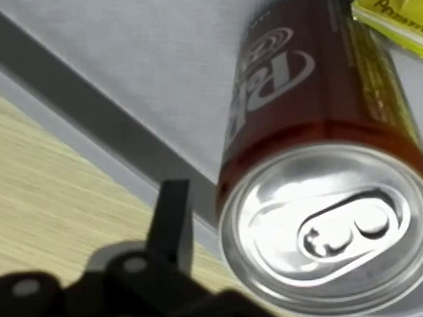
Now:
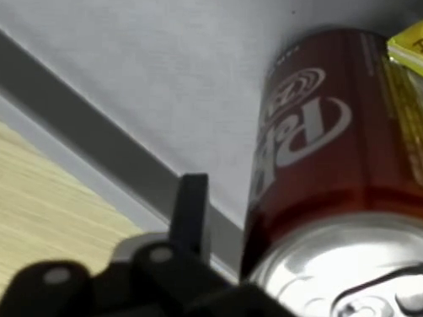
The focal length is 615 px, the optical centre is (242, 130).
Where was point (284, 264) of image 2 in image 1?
[254, 193]
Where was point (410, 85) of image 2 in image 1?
[371, 42]
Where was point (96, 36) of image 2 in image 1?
[80, 7]
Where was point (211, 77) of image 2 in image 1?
[190, 43]
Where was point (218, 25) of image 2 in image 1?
out of view
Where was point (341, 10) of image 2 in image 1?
out of view
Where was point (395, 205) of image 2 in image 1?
[351, 135]
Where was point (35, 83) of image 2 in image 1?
[24, 52]
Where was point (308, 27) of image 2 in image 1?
out of view
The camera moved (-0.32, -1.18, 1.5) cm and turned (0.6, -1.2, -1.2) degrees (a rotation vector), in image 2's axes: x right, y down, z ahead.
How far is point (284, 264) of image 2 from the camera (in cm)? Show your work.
Same point in image 1: (254, 193)
Lens distortion: small
With the camera's turn undone = (254, 193) rotated by (-0.6, 1.2, 1.2) degrees = (266, 200)
Parallax in y = 200 - 264 = -64 px
Pixels from centre = 200 - 130 = 70 px
Depth = (focal length * move down - pixels from centre * move ahead) / parallax = (615 * (-1.18) - 70 * 1.5) / (-64) = (-725.7 - 105) / (-64) = -830.7 / (-64) = 13.0 cm
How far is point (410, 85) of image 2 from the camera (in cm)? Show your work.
Same point in image 1: (371, 42)
Lens distortion: small
With the camera's turn undone = (371, 42) rotated by (-0.6, 1.2, 1.2) degrees = (386, 51)
Parallax in y = 51 - 85 = -34 px
Pixels from centre = 51 - 130 = -79 px
Depth = (focal length * move down - pixels from centre * move ahead) / parallax = (615 * (-1.18) - (-79) * 1.5) / (-34) = (-725.7 - (-118.5)) / (-34) = -607.2 / (-34) = 17.9 cm
